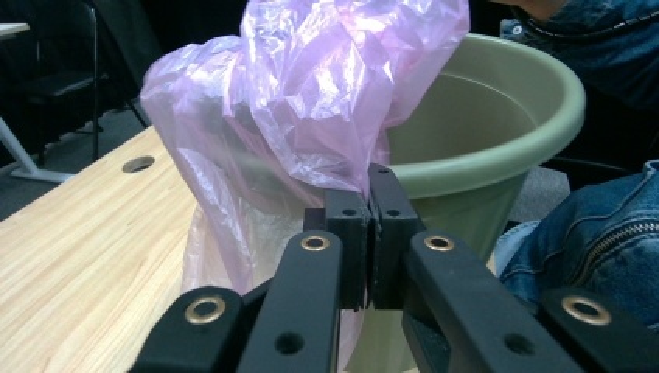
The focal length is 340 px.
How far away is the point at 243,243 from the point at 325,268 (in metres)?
0.086

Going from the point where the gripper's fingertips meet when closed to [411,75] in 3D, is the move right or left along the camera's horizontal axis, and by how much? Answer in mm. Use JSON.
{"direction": "right", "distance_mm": 18}

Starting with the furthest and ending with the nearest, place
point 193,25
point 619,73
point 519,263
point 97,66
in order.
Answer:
point 97,66, point 193,25, point 619,73, point 519,263

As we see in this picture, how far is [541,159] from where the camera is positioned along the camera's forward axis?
125mm

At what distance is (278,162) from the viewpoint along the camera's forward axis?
10.7 cm

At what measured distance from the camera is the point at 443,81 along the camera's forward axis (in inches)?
10.61

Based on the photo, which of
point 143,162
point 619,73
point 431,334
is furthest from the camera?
point 143,162

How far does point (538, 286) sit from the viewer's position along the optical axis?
0.317 metres

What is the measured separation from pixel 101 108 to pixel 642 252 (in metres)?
2.894

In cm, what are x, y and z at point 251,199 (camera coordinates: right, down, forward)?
(-3.1, 0.5, 13.3)

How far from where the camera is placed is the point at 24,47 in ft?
6.288

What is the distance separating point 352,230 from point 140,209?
43.7cm

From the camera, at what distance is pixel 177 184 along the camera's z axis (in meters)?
0.478

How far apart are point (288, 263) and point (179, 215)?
0.398 metres

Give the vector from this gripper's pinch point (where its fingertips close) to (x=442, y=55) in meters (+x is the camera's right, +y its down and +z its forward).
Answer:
(0.031, -0.049, 0.009)

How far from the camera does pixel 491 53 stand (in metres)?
0.233

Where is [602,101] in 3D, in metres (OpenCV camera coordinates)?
(0.362, -0.113, 0.444)

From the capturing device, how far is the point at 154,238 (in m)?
0.390

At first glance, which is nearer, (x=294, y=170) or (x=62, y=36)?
(x=294, y=170)

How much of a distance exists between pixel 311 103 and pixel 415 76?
0.137 ft

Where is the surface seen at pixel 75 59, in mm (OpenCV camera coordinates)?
(-1651, -826, 2171)

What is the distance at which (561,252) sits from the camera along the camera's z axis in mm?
298

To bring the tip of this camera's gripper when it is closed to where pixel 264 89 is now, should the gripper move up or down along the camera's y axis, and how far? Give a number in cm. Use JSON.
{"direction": "up", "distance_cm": 3.3}

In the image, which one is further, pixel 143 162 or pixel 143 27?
pixel 143 27

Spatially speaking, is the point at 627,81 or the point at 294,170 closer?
the point at 294,170

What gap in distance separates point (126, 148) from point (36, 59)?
206.9 centimetres

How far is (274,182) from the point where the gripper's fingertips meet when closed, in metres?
0.030
